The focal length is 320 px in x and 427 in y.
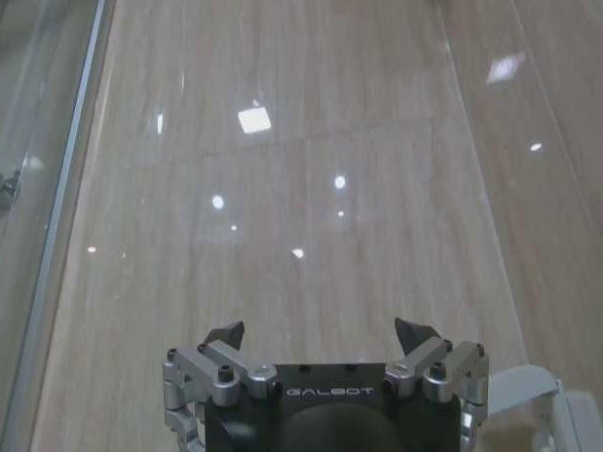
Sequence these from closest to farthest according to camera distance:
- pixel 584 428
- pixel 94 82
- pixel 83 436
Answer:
pixel 584 428, pixel 83 436, pixel 94 82

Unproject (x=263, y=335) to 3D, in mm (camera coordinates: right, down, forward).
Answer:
(-88, 190, 730)

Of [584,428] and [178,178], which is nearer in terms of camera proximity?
[584,428]

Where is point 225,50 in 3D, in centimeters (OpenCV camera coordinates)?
(-25.0, -43.5, 105.1)

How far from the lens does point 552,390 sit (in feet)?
1.55

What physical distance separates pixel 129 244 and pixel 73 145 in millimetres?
281

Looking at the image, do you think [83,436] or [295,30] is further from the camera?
[295,30]

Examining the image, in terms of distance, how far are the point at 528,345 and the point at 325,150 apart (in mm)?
579

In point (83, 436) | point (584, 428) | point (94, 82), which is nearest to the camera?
point (584, 428)

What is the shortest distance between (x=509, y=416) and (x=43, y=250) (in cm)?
110.0

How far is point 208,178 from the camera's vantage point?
0.91 meters

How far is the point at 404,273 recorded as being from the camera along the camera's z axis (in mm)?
712

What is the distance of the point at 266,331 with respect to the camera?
734 millimetres

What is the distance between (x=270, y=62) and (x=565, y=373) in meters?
0.93

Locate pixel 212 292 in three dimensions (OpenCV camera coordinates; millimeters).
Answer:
(-220, 124, 788)

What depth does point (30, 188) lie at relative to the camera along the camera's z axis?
833 millimetres

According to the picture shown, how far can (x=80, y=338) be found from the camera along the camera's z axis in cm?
78.9

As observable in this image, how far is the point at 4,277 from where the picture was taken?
2.428ft

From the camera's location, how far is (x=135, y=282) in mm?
827

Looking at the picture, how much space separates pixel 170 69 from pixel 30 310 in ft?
2.16

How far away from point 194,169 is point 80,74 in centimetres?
45.0

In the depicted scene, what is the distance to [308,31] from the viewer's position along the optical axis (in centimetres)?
101.7

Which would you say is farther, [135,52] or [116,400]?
[135,52]
